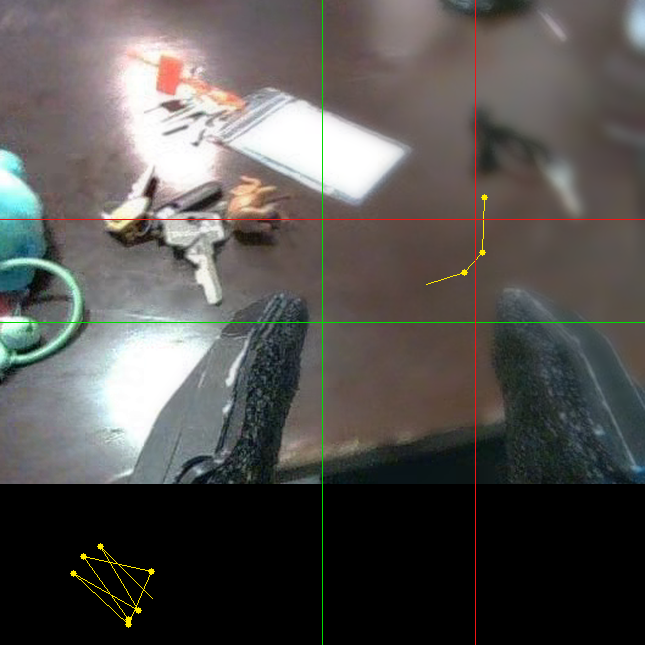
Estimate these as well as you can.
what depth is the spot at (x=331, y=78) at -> approximately 33.8cm
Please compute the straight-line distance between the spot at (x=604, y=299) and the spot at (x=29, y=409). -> approximately 24.3cm
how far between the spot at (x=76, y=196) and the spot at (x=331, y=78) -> approximately 17.9cm
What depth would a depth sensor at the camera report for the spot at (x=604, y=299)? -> approximately 22.3cm
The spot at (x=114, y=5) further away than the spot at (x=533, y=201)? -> yes
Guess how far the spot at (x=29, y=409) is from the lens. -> approximately 17.9cm
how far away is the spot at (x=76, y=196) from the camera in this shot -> approximately 25.3cm
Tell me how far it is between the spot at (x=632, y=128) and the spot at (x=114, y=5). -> approximately 39.7cm
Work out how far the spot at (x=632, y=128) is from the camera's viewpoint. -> approximately 31.2cm
